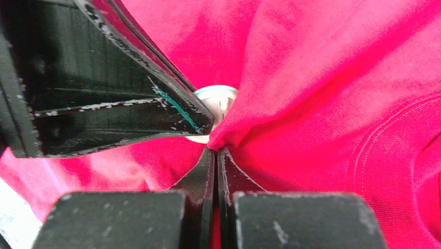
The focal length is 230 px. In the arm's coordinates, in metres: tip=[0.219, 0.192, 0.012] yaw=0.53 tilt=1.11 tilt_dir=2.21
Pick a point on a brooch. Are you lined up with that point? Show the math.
Brooch: at (215, 96)
Where the gripper would land if lowered vertically: (217, 150)
Gap right in the image ≈ 0.007 m
Gap up in the image ≈ 0.026 m
Image right, in the arm's axes = (cos(yaw), sin(yaw)) = (cos(0.53), sin(0.53)) = (0.863, 0.506)
Image up, in the arm's axes = (-sin(yaw), cos(yaw)) = (-0.506, 0.863)
Move = gap right * image right + gap up * image up = 0.007 * (0.863, 0.506) + 0.026 * (-0.506, 0.863) = (-0.007, 0.026) m
Target = tip + move = (0.219, 0.192) + (-0.007, 0.026) = (0.212, 0.218) m
Distance to move = sqrt((-0.007)^2 + 0.026^2) = 0.027 m
Lined up (within 0.02 m)? 0.027 >= 0.02, so no
